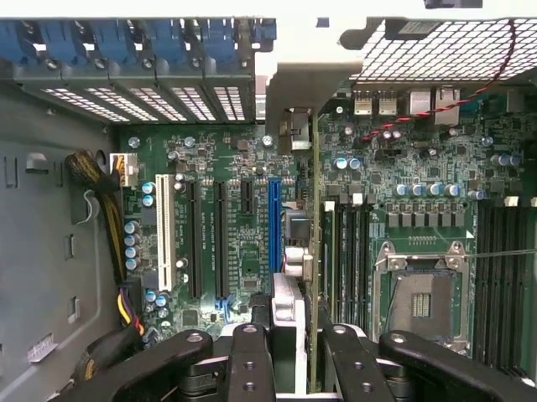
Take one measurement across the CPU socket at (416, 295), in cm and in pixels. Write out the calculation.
True span ≈ 7.8 cm
Opposite edges: (372, 295), (468, 296)
Span in the image = sqrt((468 - 372)^2 + (296 - 295)^2) = 96 px
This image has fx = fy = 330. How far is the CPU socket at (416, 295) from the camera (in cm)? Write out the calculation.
Distance = focal length * true span / span in the image = 330 * 7.8 / 96 = 26.8 cm
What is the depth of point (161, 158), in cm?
25.0
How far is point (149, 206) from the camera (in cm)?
24.7
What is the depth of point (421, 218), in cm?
24.9
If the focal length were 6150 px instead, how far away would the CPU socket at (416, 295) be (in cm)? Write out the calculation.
Distance = focal length * true span / span in the image = 6150 * 7.8 / 96 = 499.7 cm
